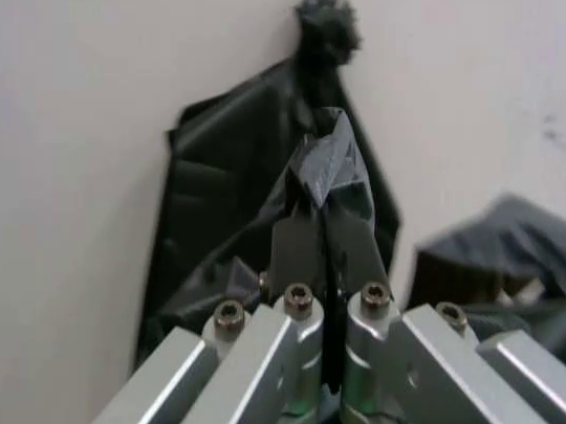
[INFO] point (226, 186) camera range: 35.7 cm.
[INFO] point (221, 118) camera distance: 34.4 cm.
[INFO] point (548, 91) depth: 61.8 cm.
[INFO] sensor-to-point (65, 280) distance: 33.8 cm.
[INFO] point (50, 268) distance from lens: 33.2 cm.
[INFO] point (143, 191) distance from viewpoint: 35.7 cm.
